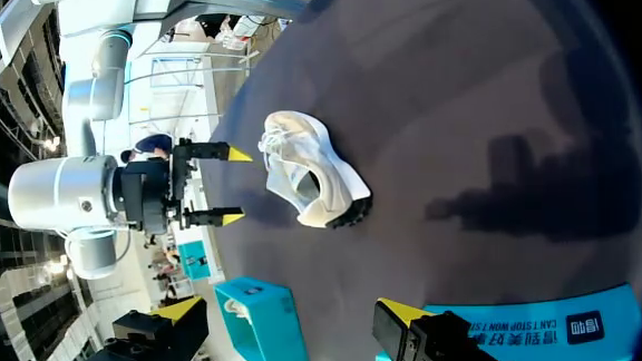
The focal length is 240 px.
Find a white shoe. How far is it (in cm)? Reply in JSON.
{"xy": [327, 196], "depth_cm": 34.6}
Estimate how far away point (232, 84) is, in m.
2.428
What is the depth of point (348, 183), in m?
0.379
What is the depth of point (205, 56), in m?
2.802
